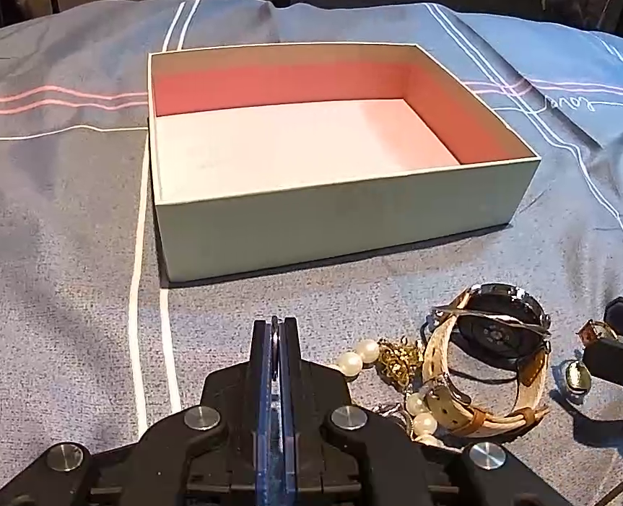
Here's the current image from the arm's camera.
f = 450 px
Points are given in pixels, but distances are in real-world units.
How far is it from the spot at pixel (421, 432) over to the spot at pixel (463, 94)? 20.8cm
Pick the nearer of the spot at pixel (224, 24) and the spot at pixel (41, 378). The spot at pixel (41, 378)
distance from the spot at pixel (41, 378) to the spot at pixel (617, 463)? 24.3cm
The spot at pixel (527, 270) vs the spot at pixel (617, 463): is the first one nearer the camera? Nope
What distance is the spot at pixel (421, 432) from the camera at? 15.3cm
Depth estimate for the spot at pixel (506, 416), please. 15.4cm
Let me know whether the spot at pixel (463, 94) is farther from the camera than 40cm. Nope
